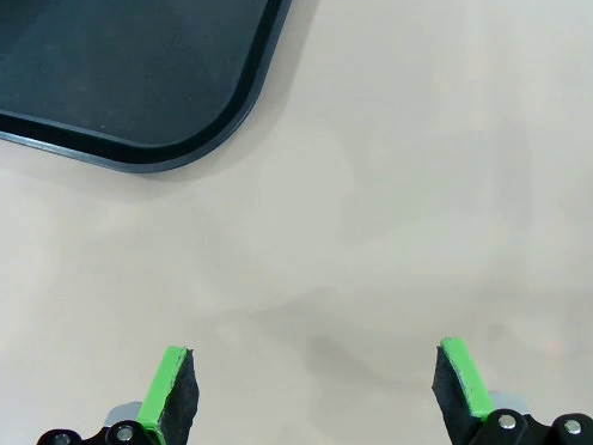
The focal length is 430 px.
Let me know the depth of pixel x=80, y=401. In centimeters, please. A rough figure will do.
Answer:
21
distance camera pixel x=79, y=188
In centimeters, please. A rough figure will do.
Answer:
21
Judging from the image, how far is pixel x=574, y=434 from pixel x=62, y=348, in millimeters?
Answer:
235
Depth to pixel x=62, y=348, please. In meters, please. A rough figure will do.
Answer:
0.21
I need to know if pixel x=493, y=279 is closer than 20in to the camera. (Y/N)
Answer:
Y
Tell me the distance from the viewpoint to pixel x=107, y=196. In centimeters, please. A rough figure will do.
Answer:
21
